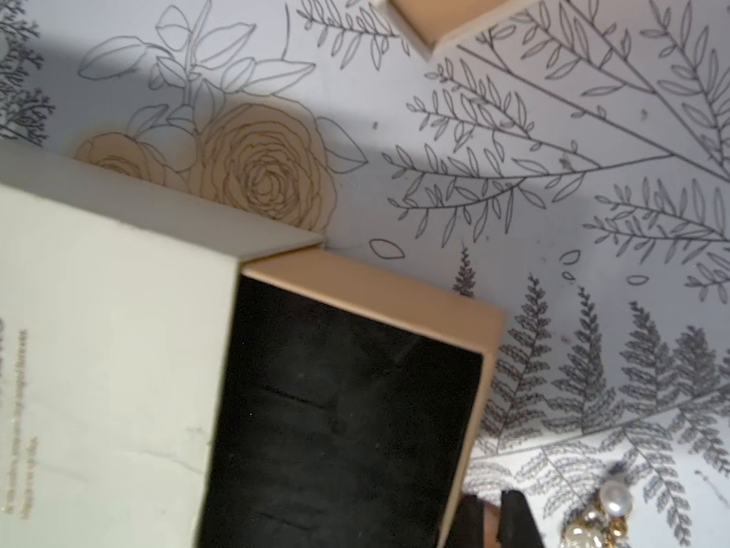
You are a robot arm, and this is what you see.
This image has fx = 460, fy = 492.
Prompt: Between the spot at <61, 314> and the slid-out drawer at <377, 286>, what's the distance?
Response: 60 millimetres.

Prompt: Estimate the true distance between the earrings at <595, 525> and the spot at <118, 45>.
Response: 170 millimetres.

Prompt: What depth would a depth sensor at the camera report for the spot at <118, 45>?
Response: 136 millimetres.

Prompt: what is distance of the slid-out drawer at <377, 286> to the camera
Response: 106 millimetres.

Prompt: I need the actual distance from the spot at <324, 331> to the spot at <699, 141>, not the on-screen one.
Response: 93 millimetres.

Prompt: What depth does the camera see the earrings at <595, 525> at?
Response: 111 millimetres.

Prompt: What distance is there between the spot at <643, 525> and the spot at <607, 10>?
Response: 119 millimetres.

